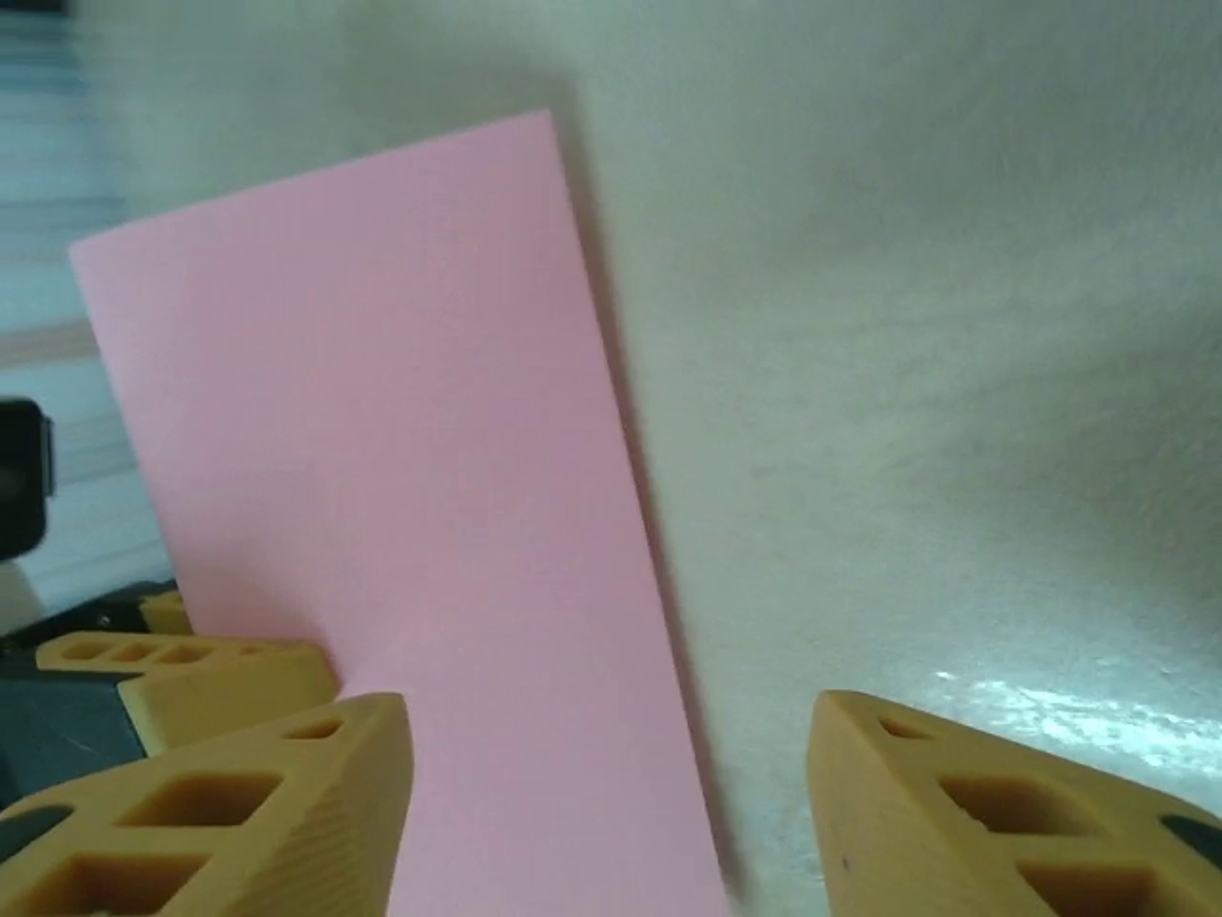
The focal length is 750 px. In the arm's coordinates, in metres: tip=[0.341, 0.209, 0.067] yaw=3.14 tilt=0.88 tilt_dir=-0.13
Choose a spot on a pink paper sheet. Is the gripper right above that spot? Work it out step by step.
Pink paper sheet: at (354, 354)
Spot straight below the gripper: (876, 574)
Offset right in the image ~ -0.096 m
Offset up in the image ~ 0.029 m
Image right, in the arm's axes = (cos(yaw), sin(yaw)) = (cos(3.14), sin(3.14)) = (-1.000, 0.002)
Image up, in the arm's axes = (-sin(yaw), cos(yaw)) = (-0.002, -1.000)
Move = offset right * image right + offset up * image up = -0.096 * (-1.000, 0.002) + 0.029 * (-0.002, -1.000) = (0.096, -0.029) m
New position = tip + move = (0.341, 0.209) + (0.096, -0.029) = (0.437, 0.180) m
Distance to move = sqrt(0.096**2 + (-0.029)**2) = 0.100 m
Lined up (within 0.02 m)? 0.100 >= 0.02, so no
